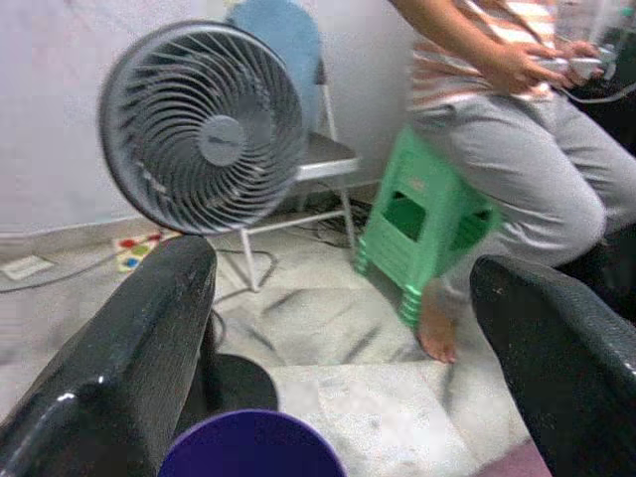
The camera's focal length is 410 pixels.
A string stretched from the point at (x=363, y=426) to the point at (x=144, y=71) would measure 822 mm.
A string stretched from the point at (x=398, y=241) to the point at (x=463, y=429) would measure 515 mm.
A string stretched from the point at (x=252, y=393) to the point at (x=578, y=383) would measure 950 mm.
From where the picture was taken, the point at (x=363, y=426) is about 914 mm away.
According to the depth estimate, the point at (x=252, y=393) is 934 mm from the camera.
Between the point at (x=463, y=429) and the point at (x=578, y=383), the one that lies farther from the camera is the point at (x=463, y=429).
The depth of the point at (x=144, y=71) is 436 mm.
